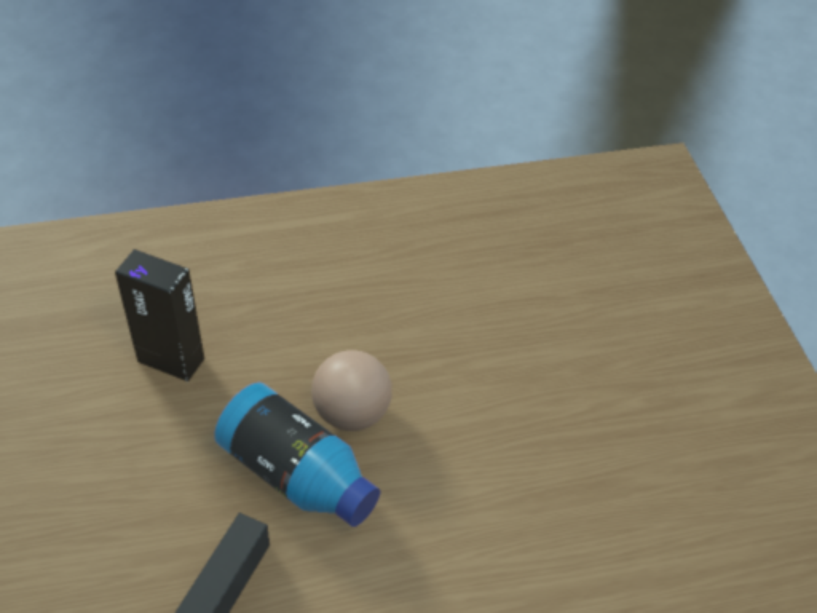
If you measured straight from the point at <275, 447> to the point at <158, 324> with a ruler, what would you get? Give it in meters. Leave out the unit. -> 0.128
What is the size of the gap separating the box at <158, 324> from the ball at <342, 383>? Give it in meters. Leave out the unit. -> 0.093
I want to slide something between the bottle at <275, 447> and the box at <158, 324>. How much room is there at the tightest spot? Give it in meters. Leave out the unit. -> 0.064
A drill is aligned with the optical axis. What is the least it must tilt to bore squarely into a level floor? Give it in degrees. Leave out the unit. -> 41
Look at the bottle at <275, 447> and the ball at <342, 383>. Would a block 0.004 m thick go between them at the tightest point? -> Yes.
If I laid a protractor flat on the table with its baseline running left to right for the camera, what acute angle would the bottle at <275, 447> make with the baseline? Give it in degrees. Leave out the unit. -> 39
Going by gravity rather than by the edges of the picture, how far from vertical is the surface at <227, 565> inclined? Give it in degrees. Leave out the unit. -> 89
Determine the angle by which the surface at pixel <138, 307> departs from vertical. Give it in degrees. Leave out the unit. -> 0
